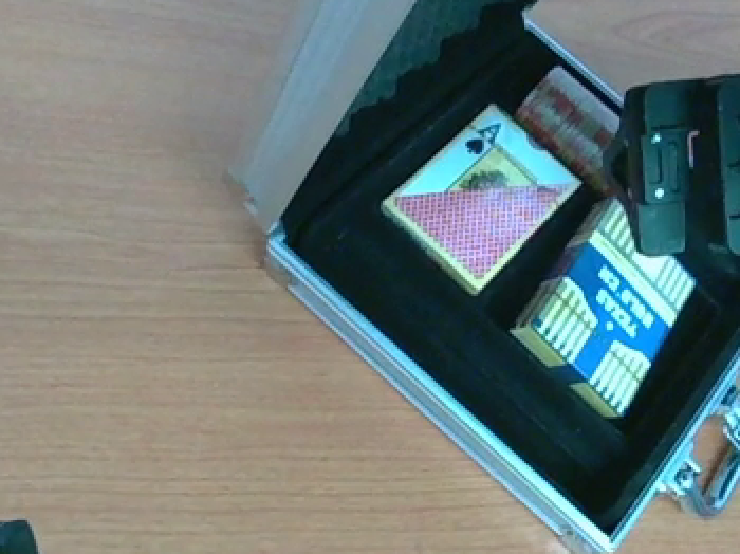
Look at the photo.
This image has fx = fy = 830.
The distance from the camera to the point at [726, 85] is 289 millimeters.
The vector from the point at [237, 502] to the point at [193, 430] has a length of 37 millimeters.
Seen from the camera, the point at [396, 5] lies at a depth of 212 millimeters.
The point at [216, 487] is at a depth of 360 millimeters.
